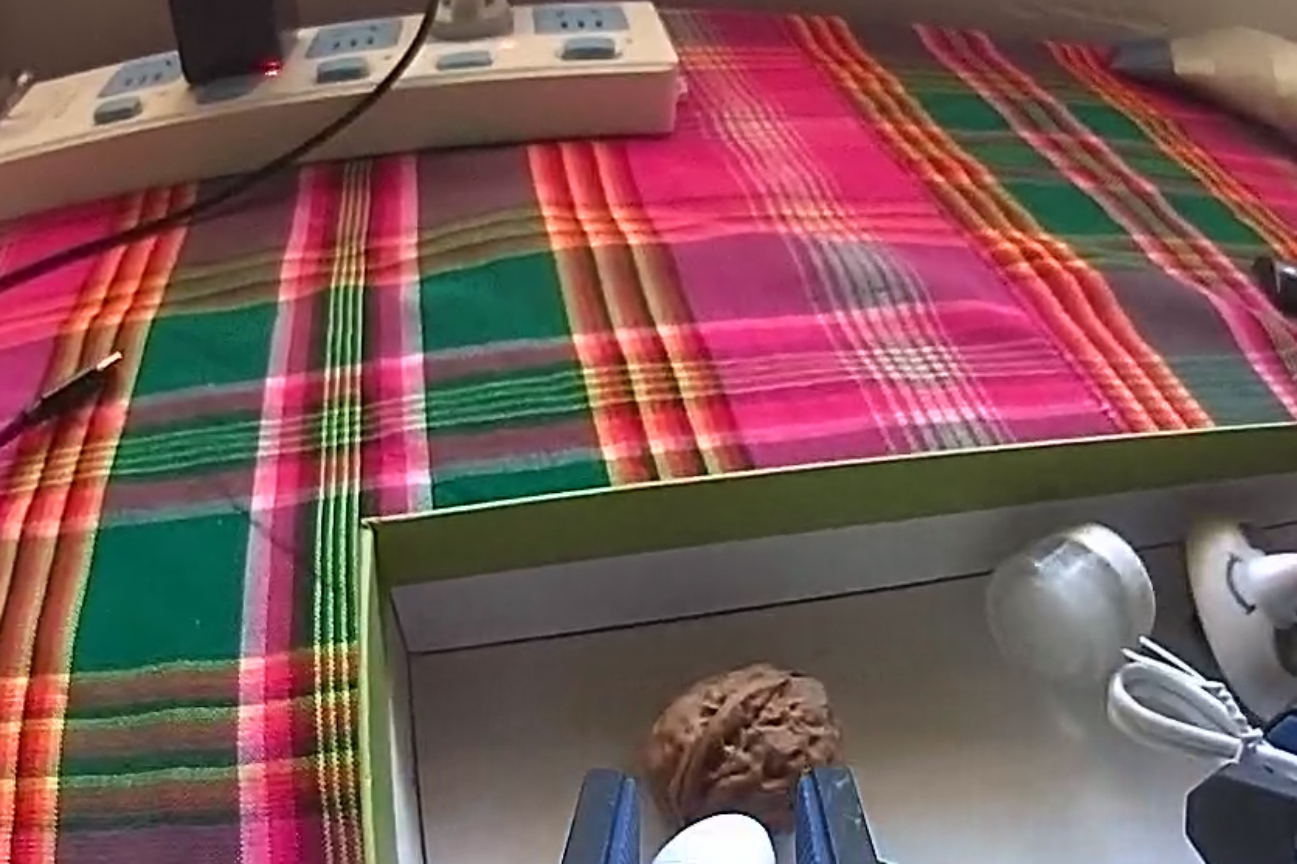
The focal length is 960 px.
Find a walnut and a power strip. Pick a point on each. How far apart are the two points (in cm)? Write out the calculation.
Walnut: at (742, 734), depth ~ 13.2 cm
Power strip: at (577, 69), depth ~ 27.8 cm
Difference in the image plane ~ 18.7 cm
Depth difference = 27.8 - 13.2 = 14.6 cm
Distance = sqrt(difference in the image plane**2 + depth difference**2) = sqrt(18.7**2 + 14.6**2) = 23.7 cm
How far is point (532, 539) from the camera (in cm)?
14.6
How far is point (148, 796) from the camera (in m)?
0.140
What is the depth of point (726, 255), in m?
0.249
